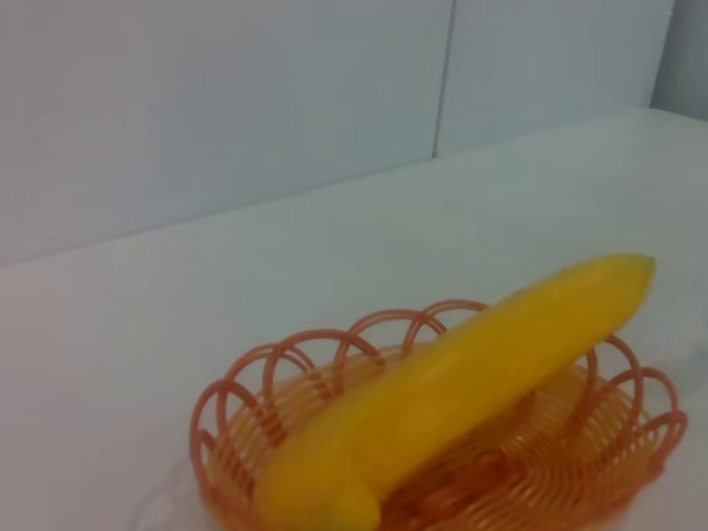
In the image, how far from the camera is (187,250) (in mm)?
474

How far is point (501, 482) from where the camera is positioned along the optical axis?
0.993ft

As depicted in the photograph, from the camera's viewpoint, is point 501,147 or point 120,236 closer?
point 120,236

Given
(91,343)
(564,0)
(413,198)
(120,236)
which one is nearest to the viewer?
(91,343)

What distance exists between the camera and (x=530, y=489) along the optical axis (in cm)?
29.9

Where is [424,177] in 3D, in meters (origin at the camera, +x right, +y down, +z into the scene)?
(0.052, -0.065, 0.617)

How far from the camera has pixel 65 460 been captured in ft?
1.020

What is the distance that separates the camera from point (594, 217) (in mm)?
577

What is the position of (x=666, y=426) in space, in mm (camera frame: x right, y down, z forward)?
(121, 62, 325)

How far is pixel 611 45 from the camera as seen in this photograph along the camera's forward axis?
2.546ft

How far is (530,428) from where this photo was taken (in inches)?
12.77

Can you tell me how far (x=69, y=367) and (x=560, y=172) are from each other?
1.399ft

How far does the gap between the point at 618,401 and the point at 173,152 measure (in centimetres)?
28.5

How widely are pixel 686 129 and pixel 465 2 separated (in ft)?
1.057

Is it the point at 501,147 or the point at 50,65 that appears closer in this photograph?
the point at 50,65

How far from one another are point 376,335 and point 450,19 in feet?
0.975

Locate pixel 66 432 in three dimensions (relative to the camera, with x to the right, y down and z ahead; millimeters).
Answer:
(-110, 64, 325)

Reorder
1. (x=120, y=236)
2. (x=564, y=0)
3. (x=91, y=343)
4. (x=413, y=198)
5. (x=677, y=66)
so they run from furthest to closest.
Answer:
1. (x=677, y=66)
2. (x=564, y=0)
3. (x=413, y=198)
4. (x=120, y=236)
5. (x=91, y=343)

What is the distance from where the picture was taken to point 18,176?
16.65 inches

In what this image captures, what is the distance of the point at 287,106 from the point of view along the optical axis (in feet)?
1.732

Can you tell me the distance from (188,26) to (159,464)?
0.819 feet

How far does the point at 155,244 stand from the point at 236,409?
0.216m

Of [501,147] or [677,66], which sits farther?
[677,66]
